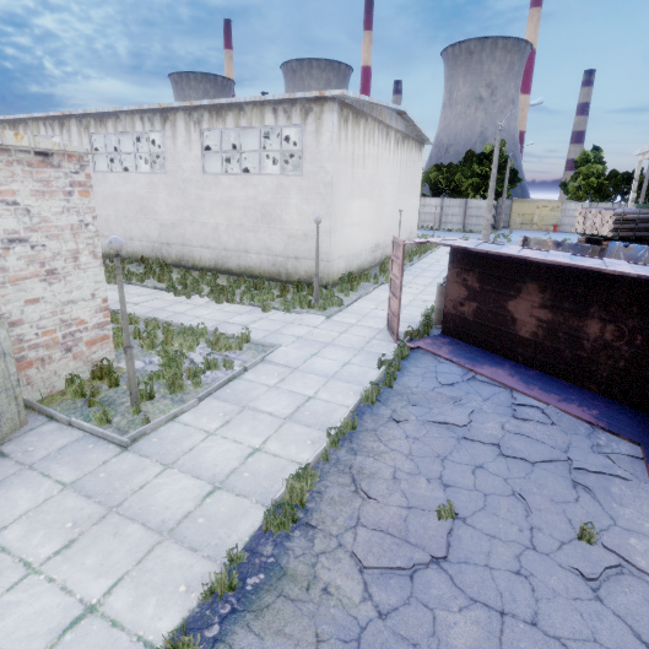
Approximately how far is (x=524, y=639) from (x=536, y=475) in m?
2.80

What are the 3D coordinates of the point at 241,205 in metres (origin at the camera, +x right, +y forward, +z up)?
(-3.96, 18.58, 5.75)

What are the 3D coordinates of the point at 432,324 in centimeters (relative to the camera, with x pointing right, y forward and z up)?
(360, 1292, 4)

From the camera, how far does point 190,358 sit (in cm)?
1017

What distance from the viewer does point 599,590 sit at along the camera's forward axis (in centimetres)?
468

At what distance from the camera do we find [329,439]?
275 inches

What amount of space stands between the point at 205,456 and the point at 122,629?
270 centimetres

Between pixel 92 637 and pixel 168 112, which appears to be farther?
pixel 168 112

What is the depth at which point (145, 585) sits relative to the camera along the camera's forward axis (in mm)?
4770

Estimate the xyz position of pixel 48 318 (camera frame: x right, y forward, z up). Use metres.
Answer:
(-5.72, 8.39, 0.16)

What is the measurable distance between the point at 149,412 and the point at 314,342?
4994 mm

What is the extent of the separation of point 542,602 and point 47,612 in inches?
213

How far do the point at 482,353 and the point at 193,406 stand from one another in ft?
24.8

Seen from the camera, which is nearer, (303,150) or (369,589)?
(369,589)

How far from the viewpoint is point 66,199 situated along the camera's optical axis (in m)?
8.23

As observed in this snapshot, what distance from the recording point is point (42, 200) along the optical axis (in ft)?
25.7

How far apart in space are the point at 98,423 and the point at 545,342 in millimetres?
9986

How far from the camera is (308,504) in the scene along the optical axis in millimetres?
5896

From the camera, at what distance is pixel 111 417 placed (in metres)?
7.96

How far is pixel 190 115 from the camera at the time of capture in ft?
60.3

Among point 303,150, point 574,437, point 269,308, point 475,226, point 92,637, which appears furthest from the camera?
point 475,226

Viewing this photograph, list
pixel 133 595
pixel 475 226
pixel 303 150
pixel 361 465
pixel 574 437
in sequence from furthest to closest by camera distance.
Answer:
pixel 475 226 → pixel 303 150 → pixel 574 437 → pixel 361 465 → pixel 133 595
